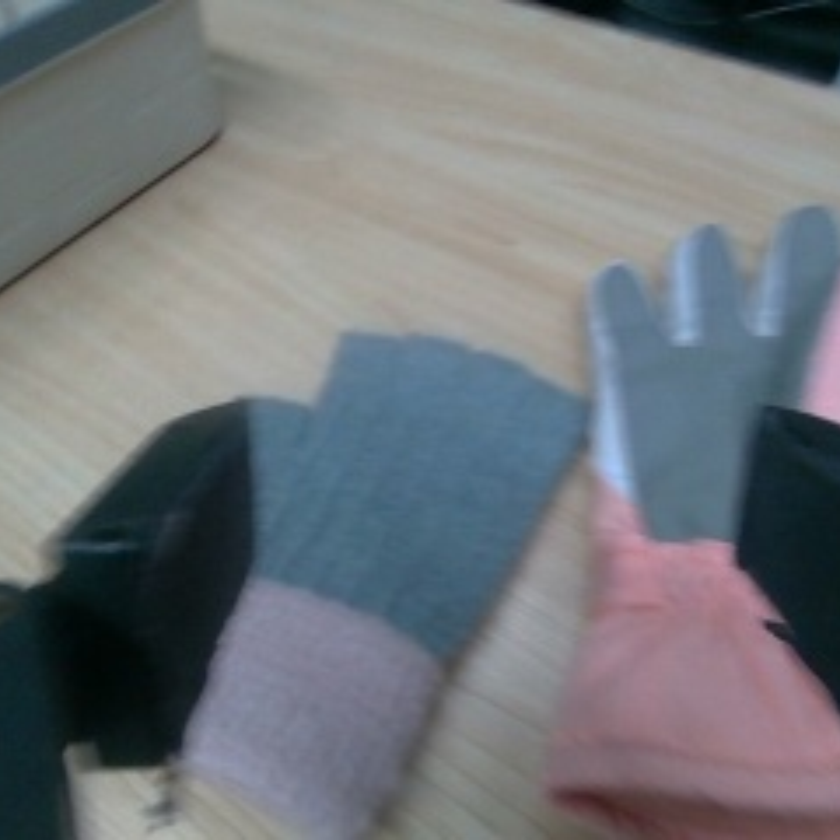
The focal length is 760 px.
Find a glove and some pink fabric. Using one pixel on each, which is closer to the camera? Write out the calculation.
Glove: at (404, 477), depth: about 23.3 cm
Pink fabric: at (306, 722), depth: about 19.0 cm
Compare the depths: 19.0 < 23.3
Closer: pink fabric
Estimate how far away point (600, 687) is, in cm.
17.0
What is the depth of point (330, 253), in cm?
31.6
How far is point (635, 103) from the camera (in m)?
0.379
